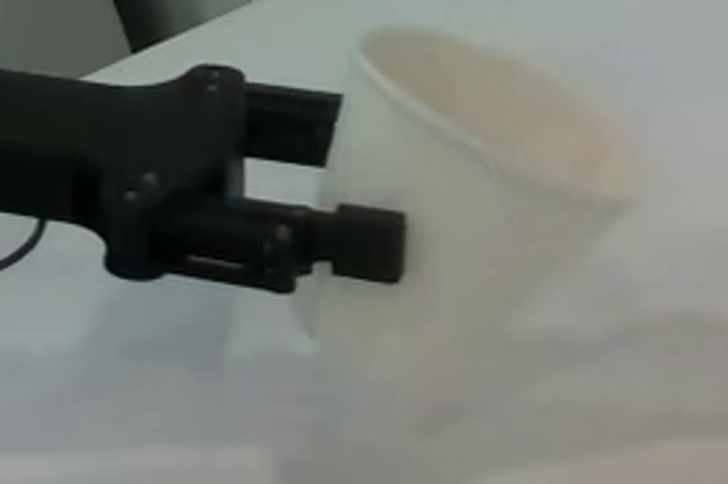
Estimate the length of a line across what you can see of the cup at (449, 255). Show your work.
True span ≈ 10.0 cm
Edges: (404, 386), (517, 62)
Apparent span = √((517 - 404)² + (386 - 62)²) = 343 px
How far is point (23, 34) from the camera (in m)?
2.488
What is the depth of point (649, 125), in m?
0.638
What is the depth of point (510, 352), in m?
0.532
